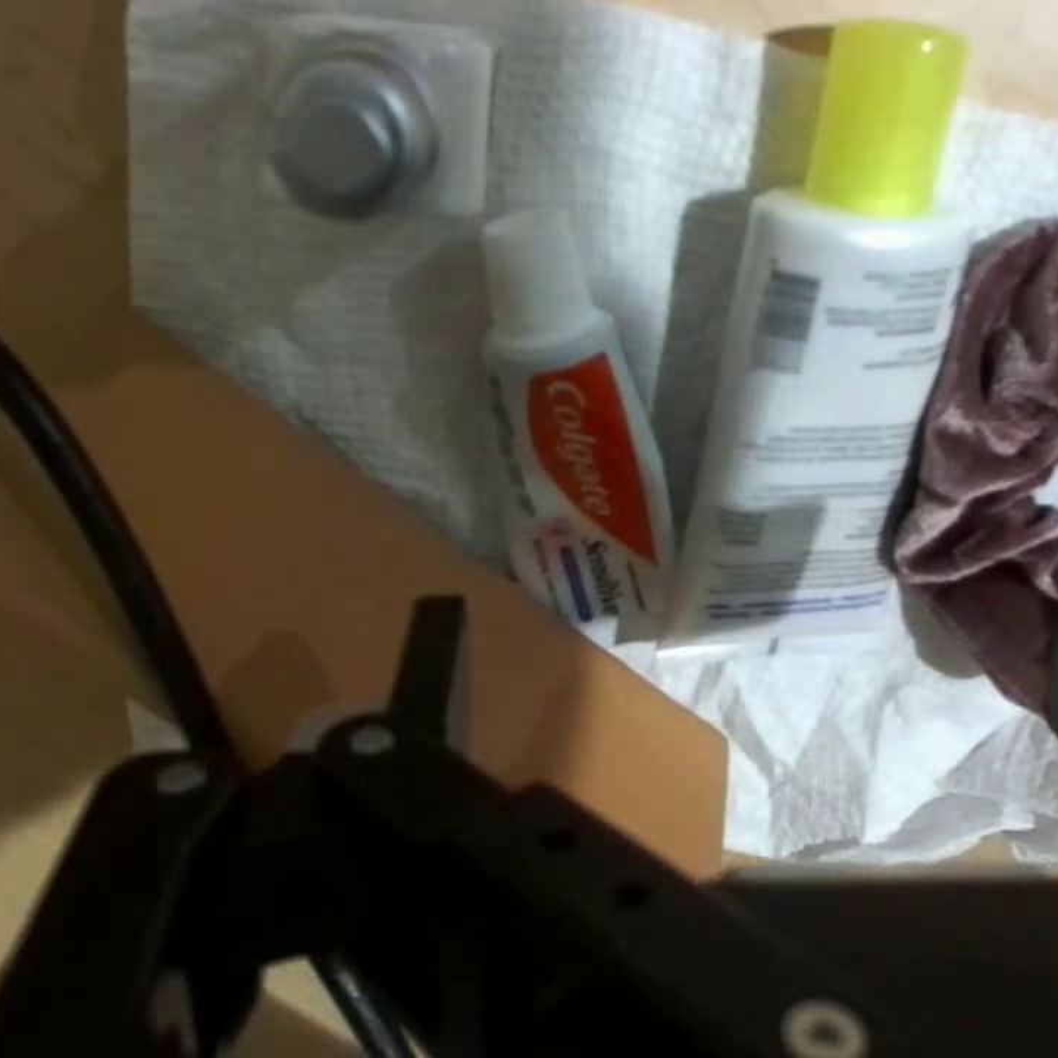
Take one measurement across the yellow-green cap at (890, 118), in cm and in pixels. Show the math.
Actual size ≈ 2.1 cm
Edges: (821, 105), (946, 130)
Apparent size = √((946 − 821)² + (130 − 105)²) = 127 px
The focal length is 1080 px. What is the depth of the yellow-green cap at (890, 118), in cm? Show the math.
Distance from the camera = focal length × actual size / apparent size = 1080 × 2.1 / 127 = 17.9 cm
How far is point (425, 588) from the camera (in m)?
0.217
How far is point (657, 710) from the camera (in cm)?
23.8
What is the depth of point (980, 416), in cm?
20.0
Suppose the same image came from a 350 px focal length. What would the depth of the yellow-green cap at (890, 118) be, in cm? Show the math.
Distance from the camera = focal length × actual size / apparent size = 350 × 2.1 / 127 = 5.8 cm
